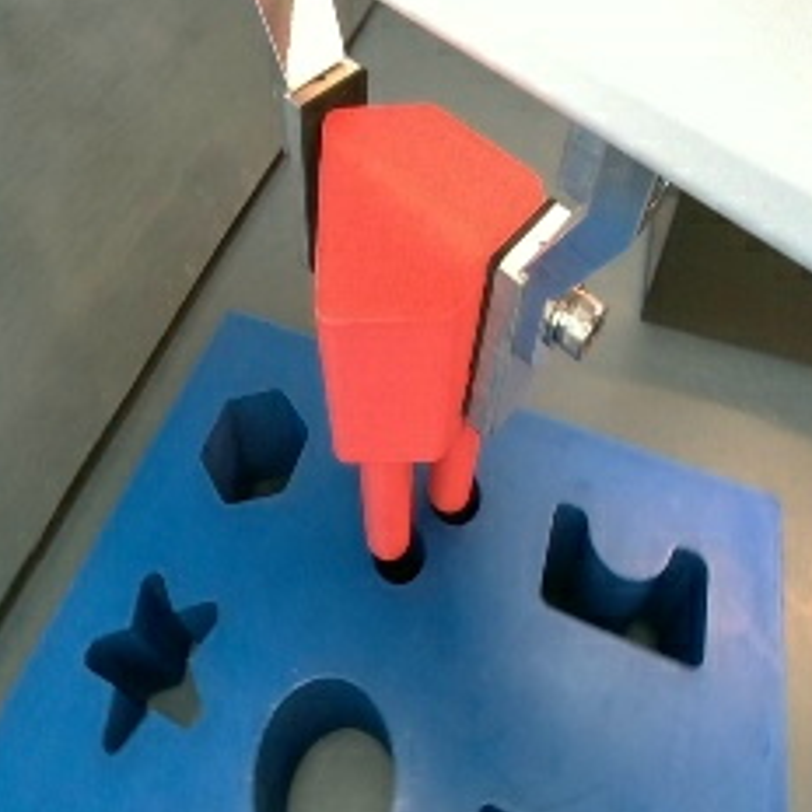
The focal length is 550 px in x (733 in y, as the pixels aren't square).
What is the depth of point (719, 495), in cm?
19.1
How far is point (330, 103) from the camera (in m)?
0.140
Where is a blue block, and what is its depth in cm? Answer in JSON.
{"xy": [589, 670], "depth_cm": 16.9}
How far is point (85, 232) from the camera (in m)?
0.289
